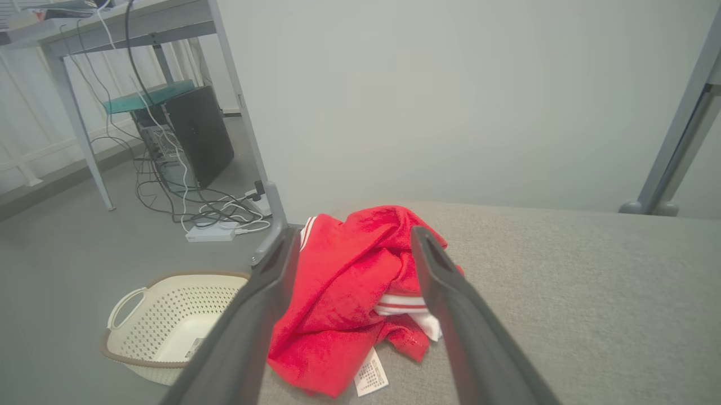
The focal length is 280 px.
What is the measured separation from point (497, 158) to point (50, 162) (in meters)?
2.355

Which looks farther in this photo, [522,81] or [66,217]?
[66,217]

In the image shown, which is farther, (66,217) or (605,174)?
(66,217)

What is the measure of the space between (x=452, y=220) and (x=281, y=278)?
0.357 m

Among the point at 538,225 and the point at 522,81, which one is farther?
the point at 522,81

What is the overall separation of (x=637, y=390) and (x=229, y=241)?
1.063 metres

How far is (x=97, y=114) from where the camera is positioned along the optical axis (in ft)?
5.294

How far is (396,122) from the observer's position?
680 millimetres

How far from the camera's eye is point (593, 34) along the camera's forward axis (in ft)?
1.585

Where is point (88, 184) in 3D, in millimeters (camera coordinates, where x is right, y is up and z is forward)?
(-1664, 72, 1646)

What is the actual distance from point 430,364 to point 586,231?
27.5cm

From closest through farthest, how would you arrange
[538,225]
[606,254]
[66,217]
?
[606,254] < [538,225] < [66,217]

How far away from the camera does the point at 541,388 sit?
0.169 feet

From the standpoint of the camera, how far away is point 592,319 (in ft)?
0.768

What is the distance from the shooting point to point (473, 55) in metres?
0.562

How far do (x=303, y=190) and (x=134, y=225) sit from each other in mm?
864

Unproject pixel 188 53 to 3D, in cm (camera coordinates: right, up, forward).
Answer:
(-114.1, 96.4, 182.7)

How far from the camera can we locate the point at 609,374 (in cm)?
19.4

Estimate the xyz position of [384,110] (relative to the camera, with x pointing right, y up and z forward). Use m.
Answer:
(0.061, 0.207, 0.672)

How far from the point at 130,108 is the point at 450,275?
1.416 m

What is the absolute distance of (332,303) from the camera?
0.225m

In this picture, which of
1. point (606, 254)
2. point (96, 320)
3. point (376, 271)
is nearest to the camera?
point (376, 271)

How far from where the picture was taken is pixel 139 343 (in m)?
0.590
